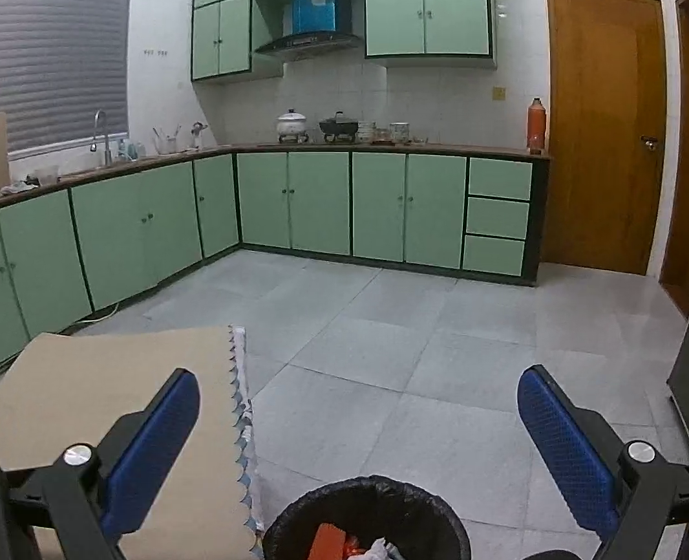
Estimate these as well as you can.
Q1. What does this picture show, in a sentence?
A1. It shows a tiled kitchen with green cabinets, seen past two blue-padded gripper fingers, with a lined bin and a beige-covered surface in the foreground.

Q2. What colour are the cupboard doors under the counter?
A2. Light green

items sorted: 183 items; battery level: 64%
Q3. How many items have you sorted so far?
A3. I have sorted 183 items so far.

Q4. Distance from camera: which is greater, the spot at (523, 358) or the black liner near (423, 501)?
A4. The spot at (523, 358) is the farther one.

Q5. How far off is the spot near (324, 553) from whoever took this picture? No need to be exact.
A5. It's 24 in away.

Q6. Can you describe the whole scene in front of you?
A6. I'm in a kitchen with light green cabinets along two walls, a dark countertop holding pots and jars, and a range hood above. The floor is pale grey tile, and a brown wooden door stands on the right. Close to my gripper are a beige-covered surface with a scalloped edge and a bin with a black liner.

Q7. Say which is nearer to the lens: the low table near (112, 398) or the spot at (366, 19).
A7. The low table near (112, 398), it seems.

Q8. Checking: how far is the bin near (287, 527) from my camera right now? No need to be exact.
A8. I'd estimate 24 in.

